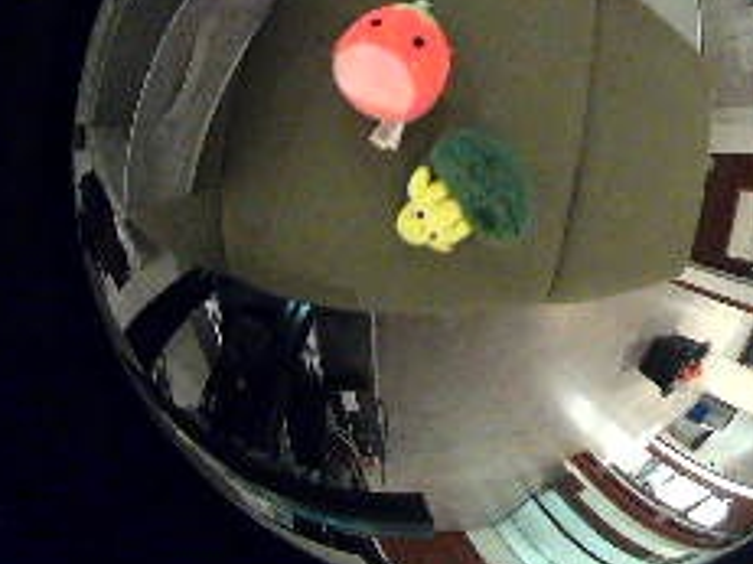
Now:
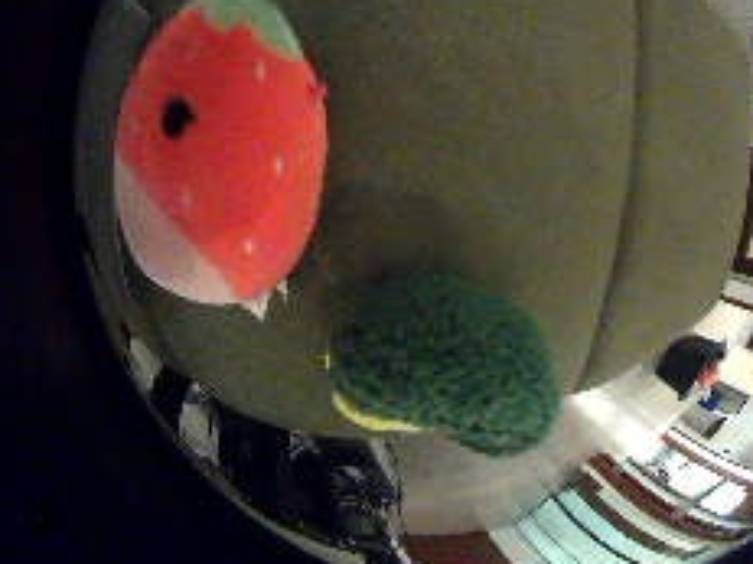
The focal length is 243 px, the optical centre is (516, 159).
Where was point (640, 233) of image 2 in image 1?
[591, 171]
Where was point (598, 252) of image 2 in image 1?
[560, 175]
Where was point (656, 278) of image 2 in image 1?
[609, 214]
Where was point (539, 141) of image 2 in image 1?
[527, 101]
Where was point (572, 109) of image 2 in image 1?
[546, 87]
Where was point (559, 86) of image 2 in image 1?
[539, 75]
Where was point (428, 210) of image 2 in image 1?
[470, 123]
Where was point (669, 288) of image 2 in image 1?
[623, 229]
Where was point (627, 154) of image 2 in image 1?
[581, 119]
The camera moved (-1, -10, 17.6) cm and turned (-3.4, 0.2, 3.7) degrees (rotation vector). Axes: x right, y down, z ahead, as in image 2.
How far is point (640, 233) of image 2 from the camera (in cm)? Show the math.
In image 1: (591, 171)
Lens distortion: too large to triangulate
Depth ~ 26.5 cm
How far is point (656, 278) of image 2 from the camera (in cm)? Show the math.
In image 1: (609, 214)
Lens distortion: too large to triangulate
Depth ~ 29.7 cm
